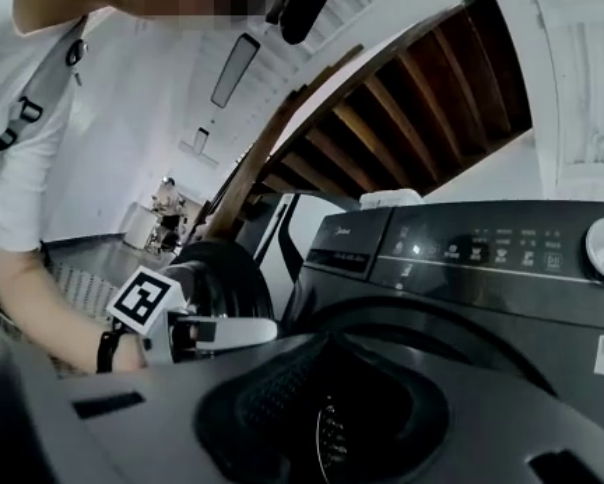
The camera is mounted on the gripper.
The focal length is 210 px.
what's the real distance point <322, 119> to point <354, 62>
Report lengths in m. 0.54
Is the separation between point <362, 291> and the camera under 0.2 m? No.
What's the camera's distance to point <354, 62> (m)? 1.29
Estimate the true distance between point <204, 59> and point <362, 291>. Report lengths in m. 2.91
